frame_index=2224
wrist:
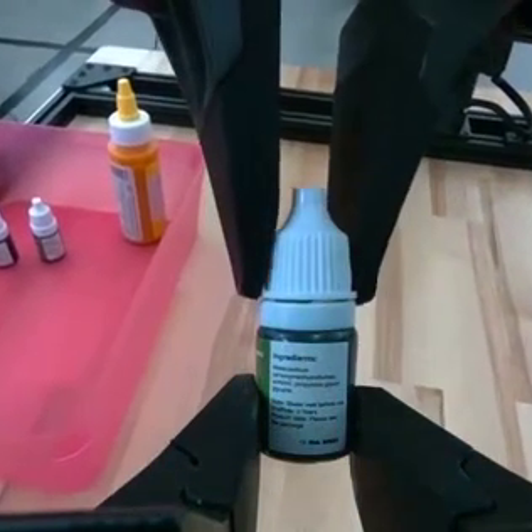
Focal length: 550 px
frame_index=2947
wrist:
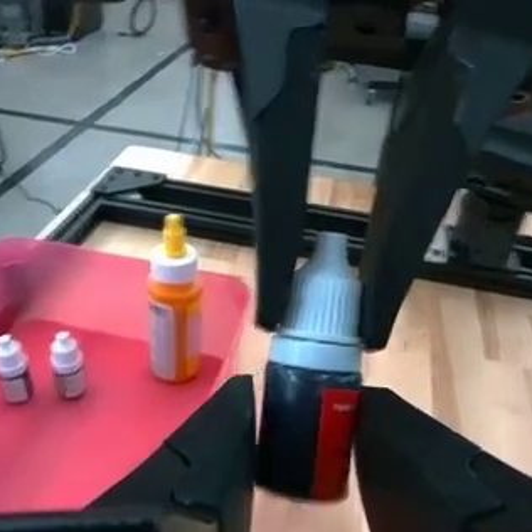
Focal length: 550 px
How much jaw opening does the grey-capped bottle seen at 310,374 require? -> Approx. 1.7 centimeters.
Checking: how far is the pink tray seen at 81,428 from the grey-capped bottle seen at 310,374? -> Approx. 28.1 centimeters.
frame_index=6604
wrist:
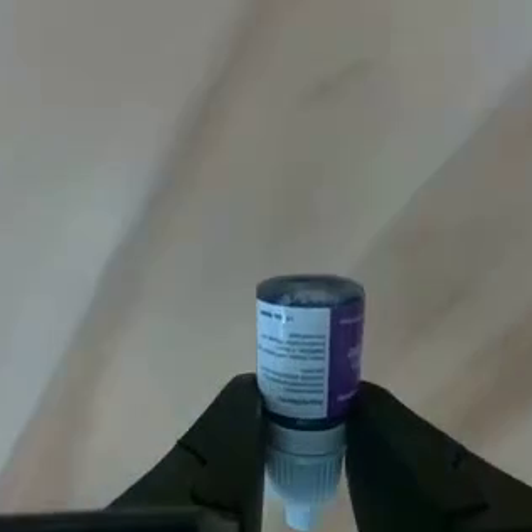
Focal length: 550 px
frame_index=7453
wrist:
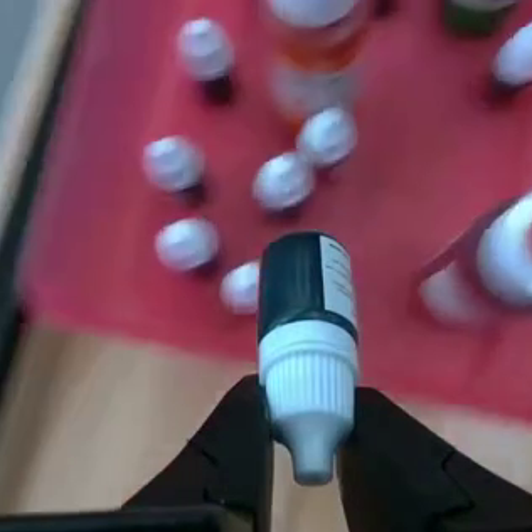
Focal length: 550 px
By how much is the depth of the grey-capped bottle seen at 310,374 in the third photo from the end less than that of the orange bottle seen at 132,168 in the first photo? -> 27.7 centimeters.
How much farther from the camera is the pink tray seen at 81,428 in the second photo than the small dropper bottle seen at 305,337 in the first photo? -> 24.9 centimeters.
